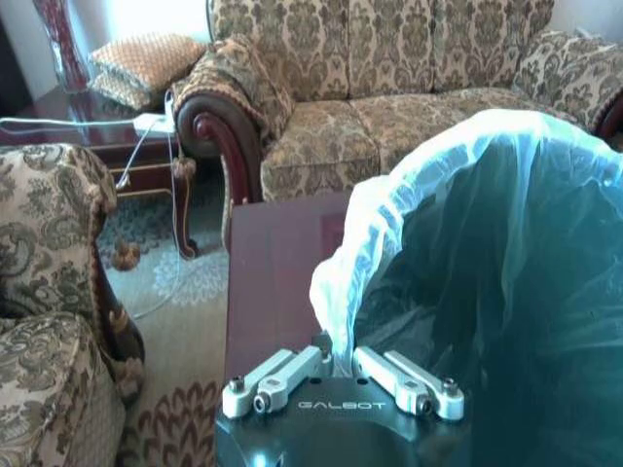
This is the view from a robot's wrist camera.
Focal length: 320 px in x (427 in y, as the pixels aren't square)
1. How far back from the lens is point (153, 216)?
~1819mm
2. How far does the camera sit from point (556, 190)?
~204mm
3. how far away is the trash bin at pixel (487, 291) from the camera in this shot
~272mm
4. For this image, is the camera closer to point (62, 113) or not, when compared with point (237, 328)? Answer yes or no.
No
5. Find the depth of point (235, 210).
~932mm
